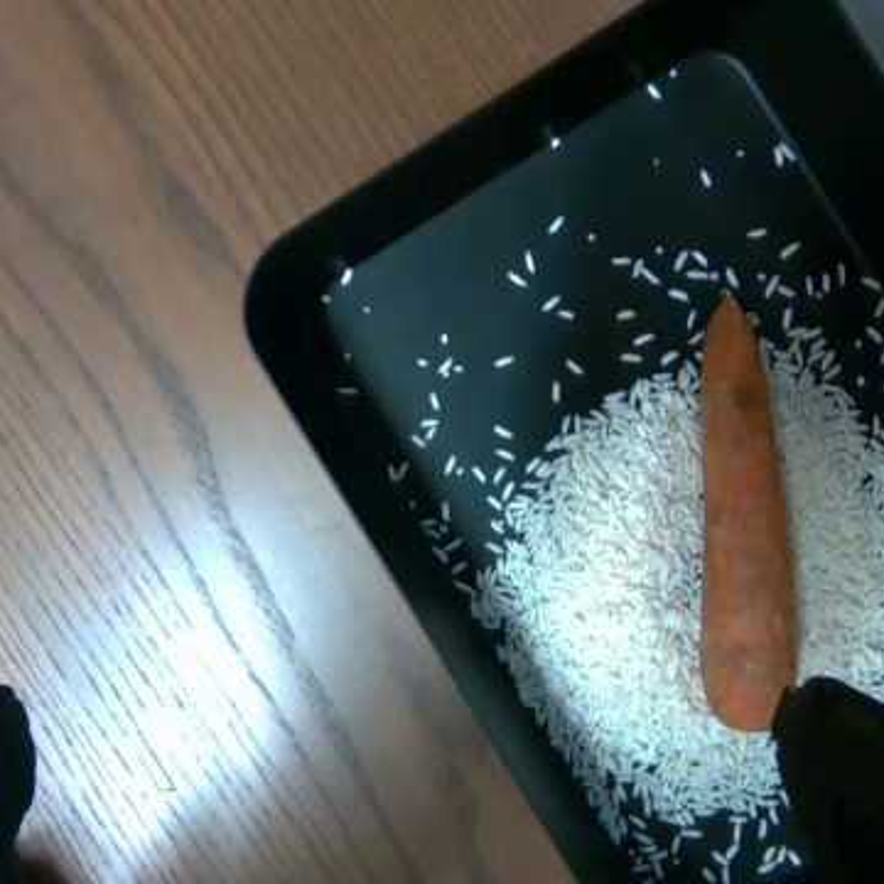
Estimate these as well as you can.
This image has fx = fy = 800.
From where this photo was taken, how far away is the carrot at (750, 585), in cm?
Estimated at 23.3 cm.
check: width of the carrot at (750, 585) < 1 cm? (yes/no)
no
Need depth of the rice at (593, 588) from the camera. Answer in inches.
It's 10.2 in away.
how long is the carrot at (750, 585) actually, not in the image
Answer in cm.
That's around 12.3 cm.
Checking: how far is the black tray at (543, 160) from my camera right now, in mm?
Close to 256 mm.
